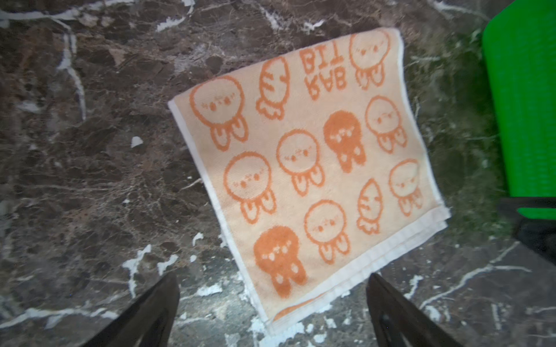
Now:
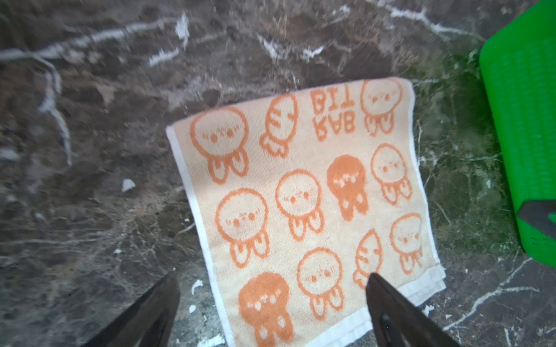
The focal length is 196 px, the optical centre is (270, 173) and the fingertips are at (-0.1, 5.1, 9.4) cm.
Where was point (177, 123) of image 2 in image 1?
[177, 96]
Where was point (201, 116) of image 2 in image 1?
[198, 87]
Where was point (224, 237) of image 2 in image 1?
[234, 198]
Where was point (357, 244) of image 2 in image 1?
[358, 193]
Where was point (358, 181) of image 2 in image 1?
[353, 135]
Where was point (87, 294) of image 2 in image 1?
[100, 237]
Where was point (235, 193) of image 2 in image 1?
[239, 158]
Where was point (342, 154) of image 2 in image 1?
[336, 110]
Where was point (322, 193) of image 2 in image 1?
[321, 149]
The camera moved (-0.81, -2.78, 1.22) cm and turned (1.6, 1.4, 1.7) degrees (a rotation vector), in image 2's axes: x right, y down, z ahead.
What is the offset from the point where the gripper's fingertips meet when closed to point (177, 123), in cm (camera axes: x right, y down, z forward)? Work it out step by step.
Same point in image 1: (177, 96)
Lens distortion: small, but non-square pixels can throw off triangulation
Depth by eye ≈ 16.3 cm
Right of the camera ≈ -7.7 cm
Down from the camera ≈ -3.9 cm
From the fingertips = (right, down, depth) − fingertips = (-7.7, -3.9, 16.3) − (-0.1, 5.1, 9.4) = (-7.6, -9.0, 6.9) cm
Between the fingers? no
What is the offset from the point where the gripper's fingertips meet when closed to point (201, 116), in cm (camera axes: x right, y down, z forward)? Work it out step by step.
Same point in image 1: (198, 87)
Lens distortion: small, but non-square pixels can throw off triangulation
Depth by eye ≈ 16.6 cm
Right of the camera ≈ -5.9 cm
Down from the camera ≈ -4.5 cm
From the fingertips = (right, down, depth) − fingertips = (-5.9, -4.5, 16.6) − (-0.1, 5.1, 9.4) = (-5.8, -9.6, 7.2) cm
Between the fingers? no
